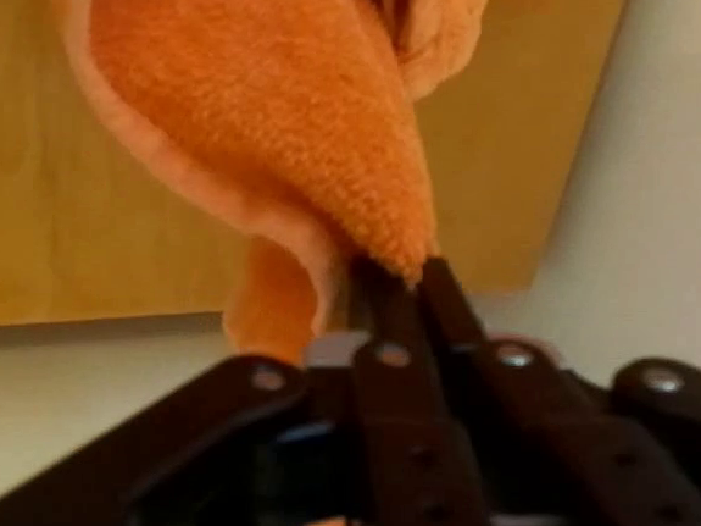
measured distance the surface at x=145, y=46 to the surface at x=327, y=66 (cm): 4
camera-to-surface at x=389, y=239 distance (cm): 16
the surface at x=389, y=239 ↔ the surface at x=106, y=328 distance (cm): 32
